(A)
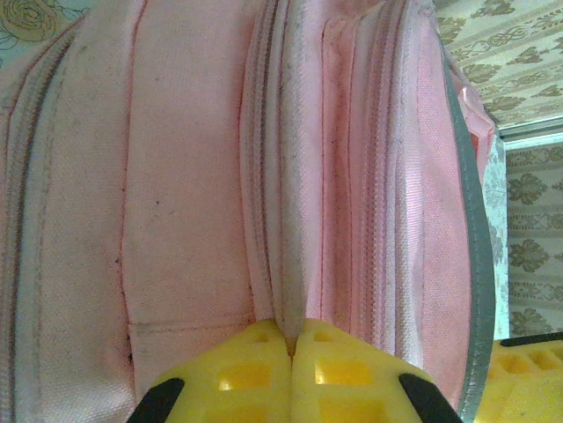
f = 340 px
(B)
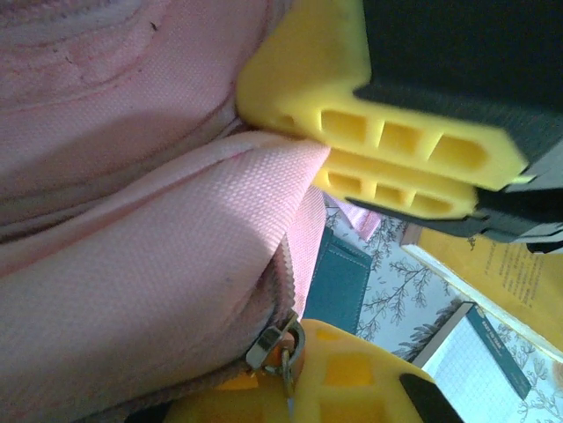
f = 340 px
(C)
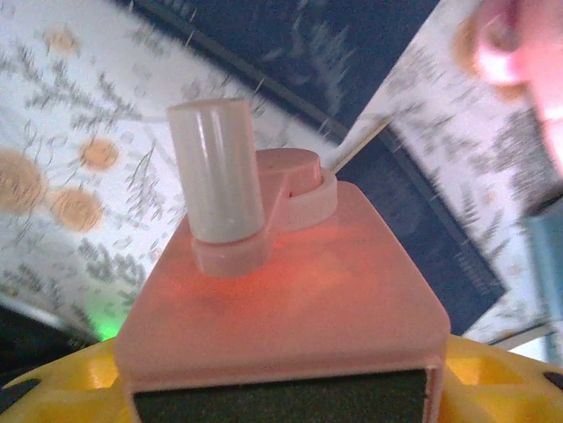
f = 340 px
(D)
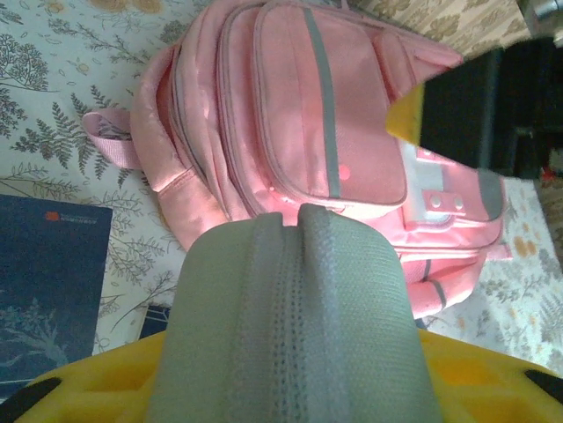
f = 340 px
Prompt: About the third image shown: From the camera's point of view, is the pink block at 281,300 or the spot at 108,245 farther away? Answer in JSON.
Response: {"result": "spot at 108,245"}

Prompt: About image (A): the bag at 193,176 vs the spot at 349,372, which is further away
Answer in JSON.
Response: {"result": "bag at 193,176"}

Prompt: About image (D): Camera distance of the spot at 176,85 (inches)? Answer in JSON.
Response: {"result_in": 11}

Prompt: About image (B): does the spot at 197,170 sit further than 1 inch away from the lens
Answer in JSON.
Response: {"result": true}

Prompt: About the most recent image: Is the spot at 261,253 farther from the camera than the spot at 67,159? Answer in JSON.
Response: {"result": false}

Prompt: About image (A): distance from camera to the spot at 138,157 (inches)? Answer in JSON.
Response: {"result_in": 4}

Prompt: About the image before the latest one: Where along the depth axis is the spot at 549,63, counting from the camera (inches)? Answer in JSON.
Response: {"result_in": 9}

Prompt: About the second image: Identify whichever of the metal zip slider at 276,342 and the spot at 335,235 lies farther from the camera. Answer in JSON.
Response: {"result": "spot at 335,235"}

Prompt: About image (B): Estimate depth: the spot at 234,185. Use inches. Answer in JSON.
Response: {"result_in": 3}

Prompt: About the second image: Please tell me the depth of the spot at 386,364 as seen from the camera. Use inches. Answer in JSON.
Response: {"result_in": 3}

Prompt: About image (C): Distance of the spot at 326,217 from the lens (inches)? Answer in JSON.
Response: {"result_in": 4}

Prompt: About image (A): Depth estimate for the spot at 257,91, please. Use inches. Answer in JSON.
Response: {"result_in": 3}

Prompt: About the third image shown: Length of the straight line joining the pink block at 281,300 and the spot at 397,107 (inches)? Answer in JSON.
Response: {"result_in": 9}

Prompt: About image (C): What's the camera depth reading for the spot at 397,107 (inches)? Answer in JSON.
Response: {"result_in": 10}

